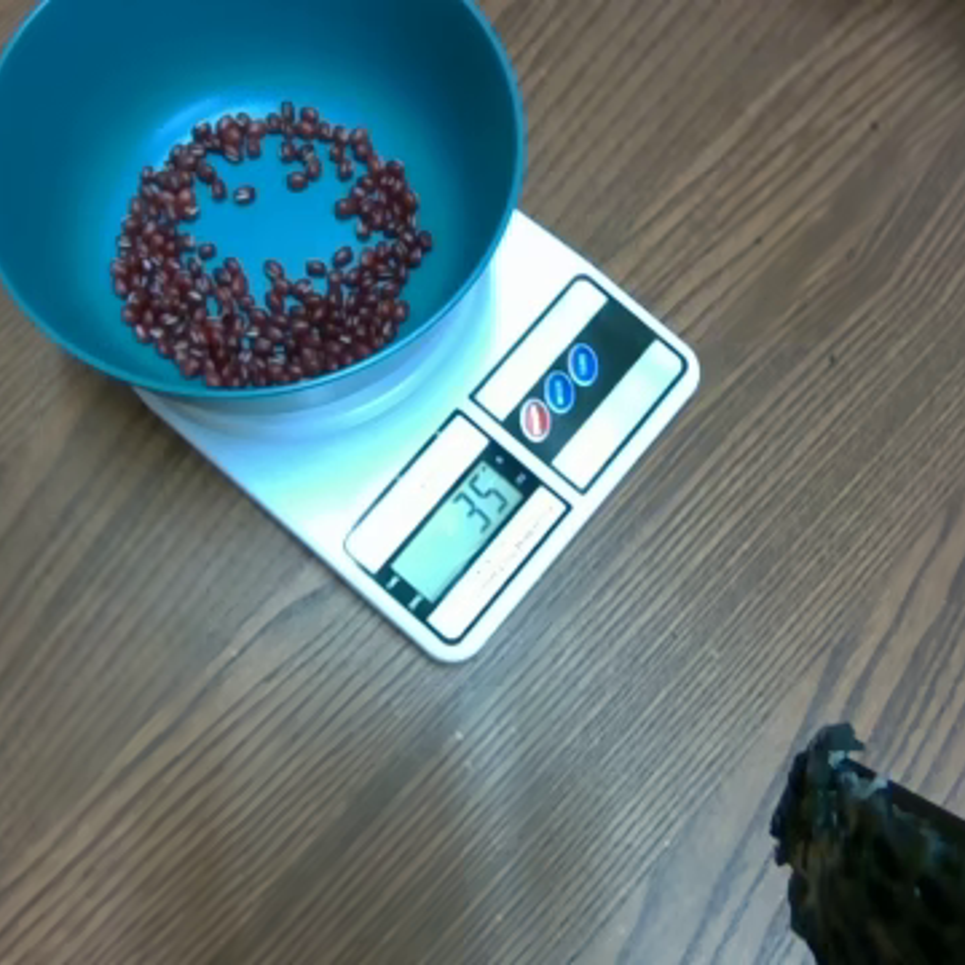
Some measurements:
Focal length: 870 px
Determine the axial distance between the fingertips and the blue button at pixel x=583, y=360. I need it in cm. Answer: approx. 24.3 centimeters
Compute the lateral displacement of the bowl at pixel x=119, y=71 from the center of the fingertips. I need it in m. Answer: left 0.092 meters
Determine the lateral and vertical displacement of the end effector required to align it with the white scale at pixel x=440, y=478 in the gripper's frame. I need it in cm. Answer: right 2.1 centimeters / down 6.5 centimeters
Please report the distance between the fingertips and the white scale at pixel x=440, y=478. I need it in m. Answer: approx. 0.225 meters
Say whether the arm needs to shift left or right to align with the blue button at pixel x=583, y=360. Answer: right
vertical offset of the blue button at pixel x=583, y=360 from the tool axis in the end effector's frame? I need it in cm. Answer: down 3.0 centimeters
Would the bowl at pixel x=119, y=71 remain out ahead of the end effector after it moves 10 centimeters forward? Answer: yes
